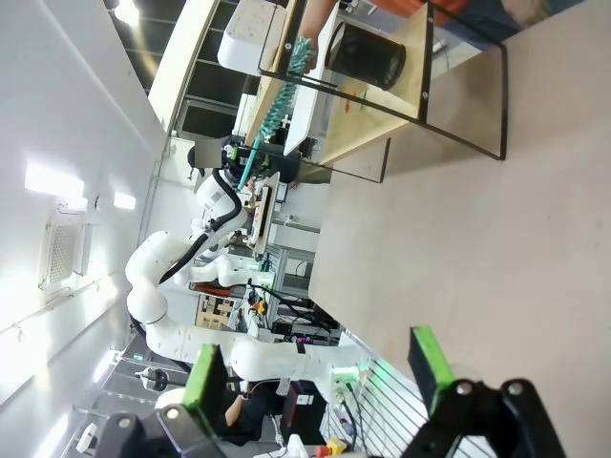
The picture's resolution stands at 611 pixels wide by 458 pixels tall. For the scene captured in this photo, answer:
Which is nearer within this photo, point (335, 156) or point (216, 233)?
point (335, 156)

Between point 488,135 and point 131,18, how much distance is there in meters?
5.121

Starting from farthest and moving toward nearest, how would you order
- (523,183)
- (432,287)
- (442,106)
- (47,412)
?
(47,412) > (442,106) > (432,287) > (523,183)

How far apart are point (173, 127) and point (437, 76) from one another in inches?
196.87

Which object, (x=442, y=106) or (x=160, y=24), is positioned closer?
(x=442, y=106)

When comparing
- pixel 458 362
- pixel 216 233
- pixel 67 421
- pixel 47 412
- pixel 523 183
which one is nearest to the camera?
pixel 523 183

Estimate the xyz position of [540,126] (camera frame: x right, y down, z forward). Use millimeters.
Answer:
(313, -146, 368)

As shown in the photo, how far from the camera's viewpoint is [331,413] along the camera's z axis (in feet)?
3.496

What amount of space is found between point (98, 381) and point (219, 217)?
396.4 centimetres

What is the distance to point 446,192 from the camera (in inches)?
22.24

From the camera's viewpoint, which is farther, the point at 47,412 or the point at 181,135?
the point at 181,135

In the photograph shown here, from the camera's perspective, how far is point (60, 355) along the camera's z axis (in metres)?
2.606

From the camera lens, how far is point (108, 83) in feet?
8.623

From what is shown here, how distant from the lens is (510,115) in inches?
16.84

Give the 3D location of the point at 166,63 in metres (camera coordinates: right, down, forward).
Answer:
(-1.983, -2.455, 4.196)

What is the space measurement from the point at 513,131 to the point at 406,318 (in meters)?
0.375

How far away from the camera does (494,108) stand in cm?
46.5

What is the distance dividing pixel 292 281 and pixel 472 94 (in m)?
2.246

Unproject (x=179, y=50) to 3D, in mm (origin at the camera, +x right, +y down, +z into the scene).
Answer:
(-1812, -2652, 4184)

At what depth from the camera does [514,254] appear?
39.2cm

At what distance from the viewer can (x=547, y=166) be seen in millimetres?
354

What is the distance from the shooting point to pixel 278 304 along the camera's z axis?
7.597 feet

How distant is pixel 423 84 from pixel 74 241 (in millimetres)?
3339
